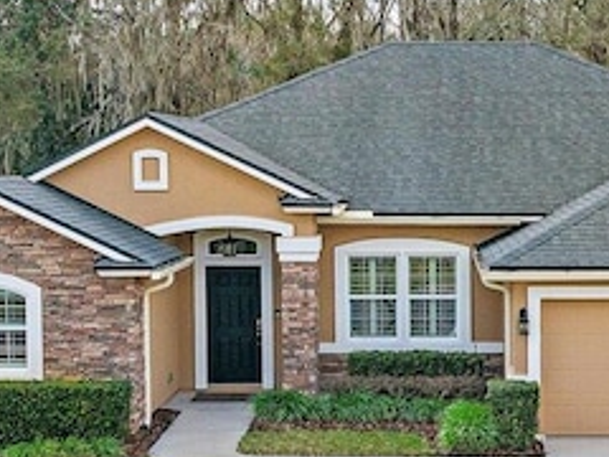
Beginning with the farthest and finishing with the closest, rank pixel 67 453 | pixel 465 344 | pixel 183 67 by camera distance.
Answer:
pixel 183 67 > pixel 465 344 > pixel 67 453

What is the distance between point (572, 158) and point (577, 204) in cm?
183

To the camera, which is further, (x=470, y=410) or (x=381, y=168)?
(x=381, y=168)

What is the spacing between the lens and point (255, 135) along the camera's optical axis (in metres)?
20.2

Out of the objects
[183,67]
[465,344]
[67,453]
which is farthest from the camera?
[183,67]

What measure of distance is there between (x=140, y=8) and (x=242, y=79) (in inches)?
120

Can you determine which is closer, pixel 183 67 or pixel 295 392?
pixel 295 392

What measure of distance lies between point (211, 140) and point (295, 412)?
411cm

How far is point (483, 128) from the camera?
20332 millimetres

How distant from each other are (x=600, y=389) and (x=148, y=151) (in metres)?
7.17

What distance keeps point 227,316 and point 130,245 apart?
3133 millimetres

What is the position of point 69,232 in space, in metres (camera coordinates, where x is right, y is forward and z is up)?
(-2.83, 15.91, -0.06)

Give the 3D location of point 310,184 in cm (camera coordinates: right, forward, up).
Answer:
(10, 1857, 64)

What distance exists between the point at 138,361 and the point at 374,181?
4.89 metres

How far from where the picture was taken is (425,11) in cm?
3343

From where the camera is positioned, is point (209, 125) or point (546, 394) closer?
point (546, 394)

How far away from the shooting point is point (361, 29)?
33540 mm

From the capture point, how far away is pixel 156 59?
32.1 metres

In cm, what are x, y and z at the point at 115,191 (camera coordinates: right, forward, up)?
(-264, 1838, 51)

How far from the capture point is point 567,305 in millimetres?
15563

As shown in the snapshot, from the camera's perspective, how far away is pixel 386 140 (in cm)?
2007

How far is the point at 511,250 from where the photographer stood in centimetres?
1586

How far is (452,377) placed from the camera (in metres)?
18.0
